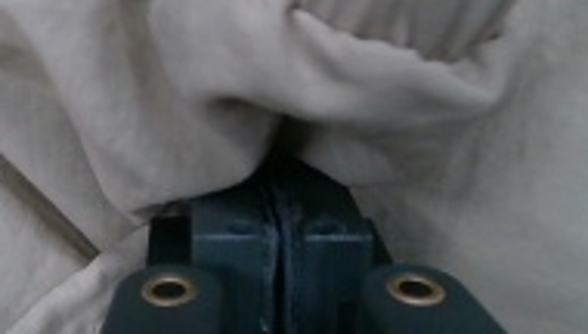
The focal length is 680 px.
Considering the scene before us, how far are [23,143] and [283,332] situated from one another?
4.9 cm

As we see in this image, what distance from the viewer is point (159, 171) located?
0.287ft

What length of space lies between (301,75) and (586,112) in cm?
8.9

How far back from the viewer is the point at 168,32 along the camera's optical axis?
78mm

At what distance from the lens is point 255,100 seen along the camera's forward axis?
0.081 meters

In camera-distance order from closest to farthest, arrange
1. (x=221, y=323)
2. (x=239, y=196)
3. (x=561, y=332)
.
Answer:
(x=221, y=323)
(x=239, y=196)
(x=561, y=332)

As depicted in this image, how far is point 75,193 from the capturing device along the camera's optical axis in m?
0.102

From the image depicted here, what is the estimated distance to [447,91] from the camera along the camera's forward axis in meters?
0.078

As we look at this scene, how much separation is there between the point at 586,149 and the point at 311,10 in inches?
3.53

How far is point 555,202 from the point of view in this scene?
14.4 centimetres

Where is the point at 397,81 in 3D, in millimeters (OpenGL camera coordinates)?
(11, 10, -77)

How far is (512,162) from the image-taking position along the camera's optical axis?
0.482 ft

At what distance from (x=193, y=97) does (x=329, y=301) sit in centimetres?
2.9

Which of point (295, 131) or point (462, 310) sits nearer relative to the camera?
point (462, 310)

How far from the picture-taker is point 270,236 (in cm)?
8.1

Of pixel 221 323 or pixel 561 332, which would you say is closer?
pixel 221 323

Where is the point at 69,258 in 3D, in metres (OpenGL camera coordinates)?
(-0.039, -0.016, -0.113)
